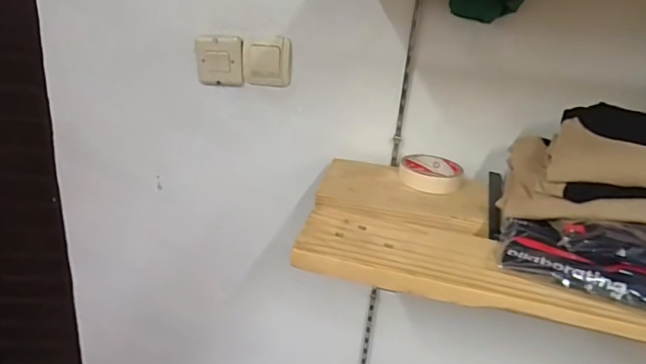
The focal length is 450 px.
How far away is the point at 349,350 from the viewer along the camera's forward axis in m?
1.072

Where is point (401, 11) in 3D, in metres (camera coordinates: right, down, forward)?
(0.112, -0.247, 0.650)

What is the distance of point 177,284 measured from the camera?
1021mm

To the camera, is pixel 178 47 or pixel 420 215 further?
pixel 178 47

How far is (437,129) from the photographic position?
2.348 ft

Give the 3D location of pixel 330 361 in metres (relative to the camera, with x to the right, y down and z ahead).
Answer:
(0.013, 0.415, 1.091)

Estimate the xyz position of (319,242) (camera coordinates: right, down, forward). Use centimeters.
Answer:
(-0.5, 6.3, 49.0)

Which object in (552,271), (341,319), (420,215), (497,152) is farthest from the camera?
(341,319)

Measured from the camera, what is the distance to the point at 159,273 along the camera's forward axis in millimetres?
1009

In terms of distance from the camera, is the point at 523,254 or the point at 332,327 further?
the point at 332,327

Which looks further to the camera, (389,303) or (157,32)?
(157,32)

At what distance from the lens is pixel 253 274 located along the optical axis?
981 mm

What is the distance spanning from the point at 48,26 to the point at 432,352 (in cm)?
100.8

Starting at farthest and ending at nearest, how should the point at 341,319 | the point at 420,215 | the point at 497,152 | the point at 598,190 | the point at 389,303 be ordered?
the point at 341,319 → the point at 389,303 → the point at 497,152 → the point at 420,215 → the point at 598,190

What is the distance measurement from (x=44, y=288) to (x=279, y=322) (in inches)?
40.56

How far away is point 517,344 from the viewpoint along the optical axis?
36.77 inches

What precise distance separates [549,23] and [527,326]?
56.4 cm

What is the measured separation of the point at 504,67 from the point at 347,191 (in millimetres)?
292

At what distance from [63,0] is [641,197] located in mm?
974

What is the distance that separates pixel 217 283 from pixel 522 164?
688 mm

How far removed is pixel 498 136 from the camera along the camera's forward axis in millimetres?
709

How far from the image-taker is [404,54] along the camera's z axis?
0.673 metres

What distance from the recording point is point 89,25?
891 mm
